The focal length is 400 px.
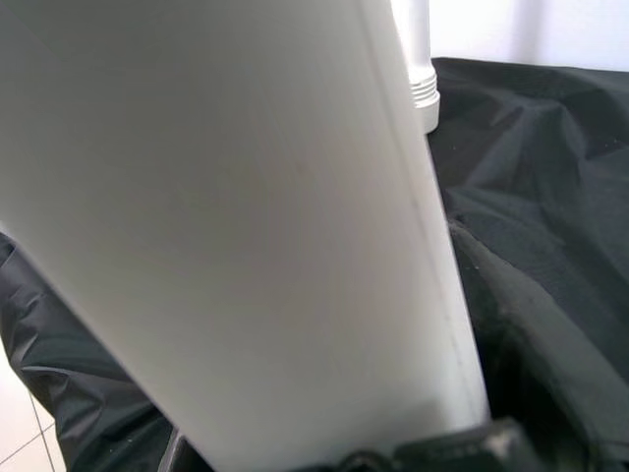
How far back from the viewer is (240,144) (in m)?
0.053

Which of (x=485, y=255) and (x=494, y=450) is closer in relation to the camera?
(x=494, y=450)

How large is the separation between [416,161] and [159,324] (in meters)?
0.046

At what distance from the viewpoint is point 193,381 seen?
0.211ft

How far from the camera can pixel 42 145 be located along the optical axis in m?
0.050

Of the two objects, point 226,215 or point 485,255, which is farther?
point 485,255

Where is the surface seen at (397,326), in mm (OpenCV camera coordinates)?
(13, 15, 63)

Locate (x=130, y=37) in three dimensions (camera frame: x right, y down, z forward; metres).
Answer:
(-0.022, -0.023, 0.046)

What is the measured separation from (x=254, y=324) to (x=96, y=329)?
0.081 ft

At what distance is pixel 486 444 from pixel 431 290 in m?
0.022

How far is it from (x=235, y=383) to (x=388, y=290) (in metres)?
0.029

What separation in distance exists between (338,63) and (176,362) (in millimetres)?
51

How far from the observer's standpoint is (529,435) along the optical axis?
62mm

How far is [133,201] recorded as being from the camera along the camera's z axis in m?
0.053

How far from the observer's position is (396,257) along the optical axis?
60mm

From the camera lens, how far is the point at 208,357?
63 millimetres

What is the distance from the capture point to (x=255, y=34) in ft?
0.158

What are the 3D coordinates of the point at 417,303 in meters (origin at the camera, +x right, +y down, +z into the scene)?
(0.016, 0.011, 0.063)

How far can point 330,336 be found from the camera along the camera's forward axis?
0.204ft
